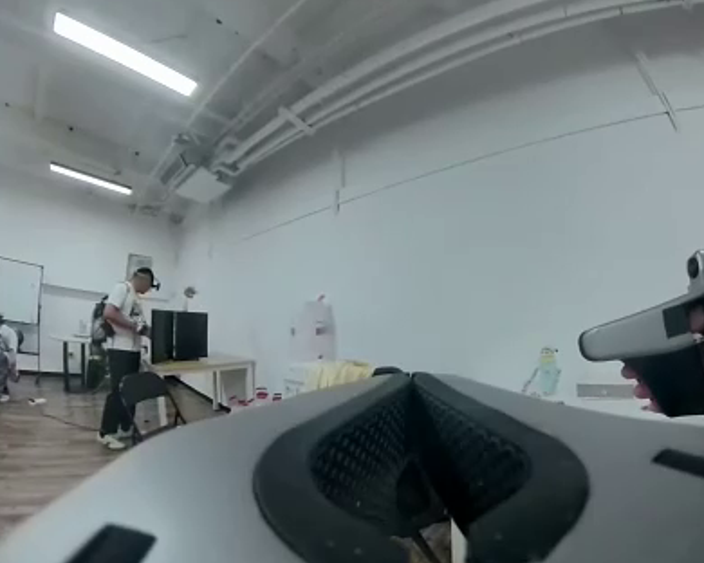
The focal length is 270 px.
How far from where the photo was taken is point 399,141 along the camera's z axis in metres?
1.944

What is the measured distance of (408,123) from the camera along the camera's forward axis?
1.904m

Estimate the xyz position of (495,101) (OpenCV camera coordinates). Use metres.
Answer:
(0.947, -1.231, 1.447)

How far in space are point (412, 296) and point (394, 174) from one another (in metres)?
0.942

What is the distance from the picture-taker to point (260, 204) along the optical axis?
10.349ft

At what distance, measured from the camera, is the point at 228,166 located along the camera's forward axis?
111.05 inches

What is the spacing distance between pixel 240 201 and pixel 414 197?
260.9 cm

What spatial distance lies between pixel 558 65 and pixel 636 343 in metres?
2.143

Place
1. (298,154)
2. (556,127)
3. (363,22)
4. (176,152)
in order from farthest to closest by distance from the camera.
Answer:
(176,152) > (298,154) > (363,22) > (556,127)

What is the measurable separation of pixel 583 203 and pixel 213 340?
4.163 metres

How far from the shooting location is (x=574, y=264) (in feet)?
3.717

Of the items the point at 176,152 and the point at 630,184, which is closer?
the point at 630,184

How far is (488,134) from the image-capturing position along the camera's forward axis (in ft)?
4.847

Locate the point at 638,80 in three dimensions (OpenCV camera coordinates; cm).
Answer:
(169.6, -120.4, 81.0)

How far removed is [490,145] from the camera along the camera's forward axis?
1.467 meters

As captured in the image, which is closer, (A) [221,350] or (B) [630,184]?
(B) [630,184]

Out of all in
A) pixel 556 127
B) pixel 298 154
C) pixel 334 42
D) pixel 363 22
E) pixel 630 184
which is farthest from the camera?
pixel 298 154

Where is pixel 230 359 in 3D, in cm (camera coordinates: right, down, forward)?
(-130.5, 84.5, 288.9)

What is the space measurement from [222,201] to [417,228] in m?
3.313

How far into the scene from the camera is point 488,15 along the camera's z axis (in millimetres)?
946

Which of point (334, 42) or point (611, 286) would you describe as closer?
point (611, 286)

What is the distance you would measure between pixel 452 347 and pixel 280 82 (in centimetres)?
254.8

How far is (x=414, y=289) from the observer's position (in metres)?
1.759
